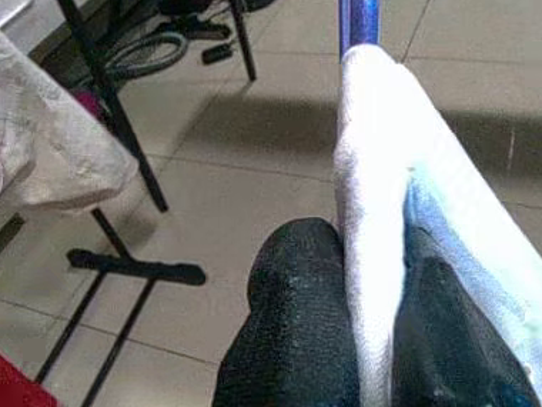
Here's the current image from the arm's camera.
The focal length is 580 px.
what depth is the spot at pixel (301, 346) at
Give it in centimeters. Just the number. -> 6
At what distance from the camera does the spot at pixel (63, 350) appear in centimeters? Just the number. -> 128
which is nearer, the spot at pixel (64, 104) or the spot at pixel (137, 327) -> spot at pixel (64, 104)
So how far away from us is the spot at pixel (110, 174) in this picture in centimeters? Just the number. -> 104
Estimate the distance from the camera to the spot at pixel (91, 293). Give it in centimeters. Just the number. -> 136
